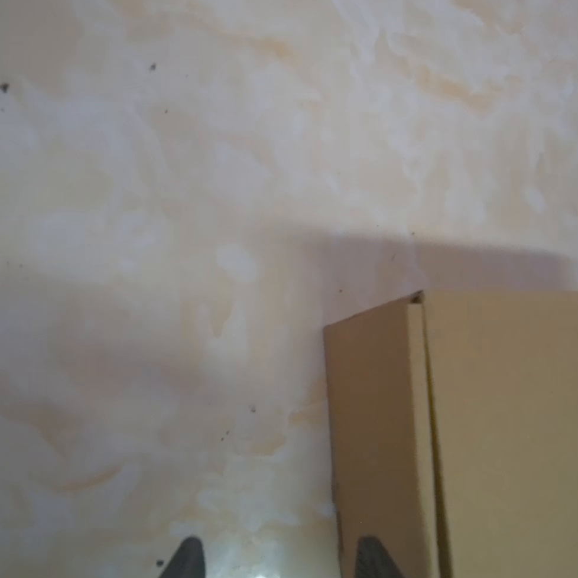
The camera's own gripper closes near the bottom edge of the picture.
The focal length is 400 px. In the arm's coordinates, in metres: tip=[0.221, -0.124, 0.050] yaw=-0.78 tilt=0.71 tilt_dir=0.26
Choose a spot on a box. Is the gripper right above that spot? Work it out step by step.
Box: at (519, 465)
Spot straight below the gripper: (221, 511)
Error right in the picture ≈ 0.079 m
Error up in the picture ≈ 0.016 m
Picture right, in the arm's axes = (cos(yaw), sin(yaw)) = (cos(-0.78), sin(-0.78)) = (0.711, -0.703)
Picture up, in the arm's axes = (-sin(yaw), cos(yaw)) = (0.703, 0.711)
Move = error right × picture right + error up × picture up = 0.079 × (0.711, -0.703) + 0.016 × (0.703, 0.711) = (0.067, -0.044) m
New position = tip + move = (0.221, -0.124) + (0.067, -0.044) = (0.288, -0.168) m
Distance to move = √(0.067² + (-0.044)²) = 0.080 m
Lined up (within 0.02 m)? 0.080 ≥ 0.02, so no
